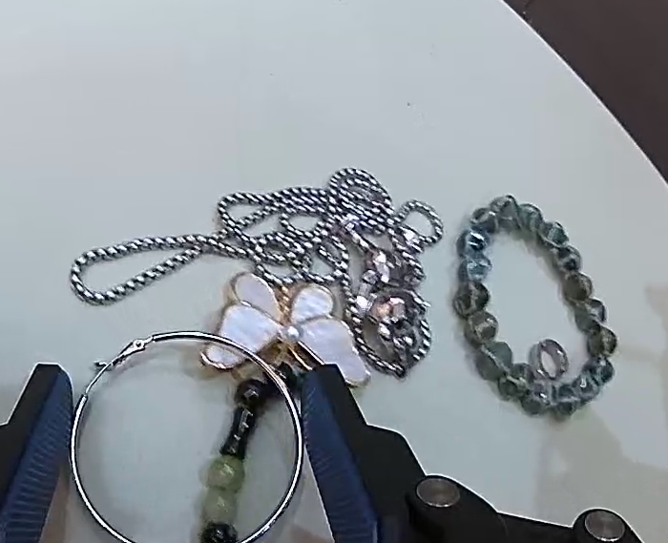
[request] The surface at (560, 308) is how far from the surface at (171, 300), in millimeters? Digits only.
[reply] 123
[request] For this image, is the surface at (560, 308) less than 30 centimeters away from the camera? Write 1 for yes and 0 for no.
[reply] 1
